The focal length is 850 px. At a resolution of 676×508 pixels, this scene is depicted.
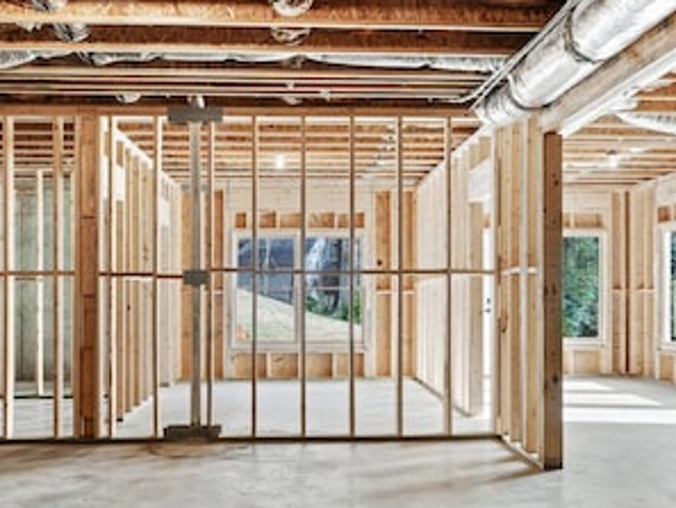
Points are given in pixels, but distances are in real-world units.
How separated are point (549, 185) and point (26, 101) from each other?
14.5 ft

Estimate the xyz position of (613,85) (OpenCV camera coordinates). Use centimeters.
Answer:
(157, -94, 498)

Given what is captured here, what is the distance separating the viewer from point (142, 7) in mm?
5041

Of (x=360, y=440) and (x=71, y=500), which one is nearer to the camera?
(x=71, y=500)

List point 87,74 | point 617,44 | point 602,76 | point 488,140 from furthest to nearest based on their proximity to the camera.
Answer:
1. point 488,140
2. point 87,74
3. point 602,76
4. point 617,44

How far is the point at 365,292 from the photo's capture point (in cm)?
1249

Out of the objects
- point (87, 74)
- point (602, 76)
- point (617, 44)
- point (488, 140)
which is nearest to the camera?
point (617, 44)

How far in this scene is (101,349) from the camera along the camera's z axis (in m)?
7.29

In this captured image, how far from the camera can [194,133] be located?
7259 millimetres

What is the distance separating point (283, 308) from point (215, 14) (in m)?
8.09

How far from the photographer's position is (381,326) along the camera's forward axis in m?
12.7

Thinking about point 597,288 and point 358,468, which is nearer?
point 358,468

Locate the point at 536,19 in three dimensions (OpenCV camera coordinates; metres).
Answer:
(1.16, -1.35, 5.15)

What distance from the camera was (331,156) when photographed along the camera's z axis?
1043 centimetres

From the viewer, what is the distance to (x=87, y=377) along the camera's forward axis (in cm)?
725

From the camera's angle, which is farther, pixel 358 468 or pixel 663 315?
pixel 663 315

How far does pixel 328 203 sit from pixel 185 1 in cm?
761

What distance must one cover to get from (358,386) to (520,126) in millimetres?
5419

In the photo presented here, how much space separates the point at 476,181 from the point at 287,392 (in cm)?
378

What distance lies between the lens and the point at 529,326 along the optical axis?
249 inches

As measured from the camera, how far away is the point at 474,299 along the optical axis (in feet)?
26.8

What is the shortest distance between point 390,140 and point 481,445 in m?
3.60

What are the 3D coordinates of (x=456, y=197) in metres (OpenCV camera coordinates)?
(1.26, -0.58, 9.13)
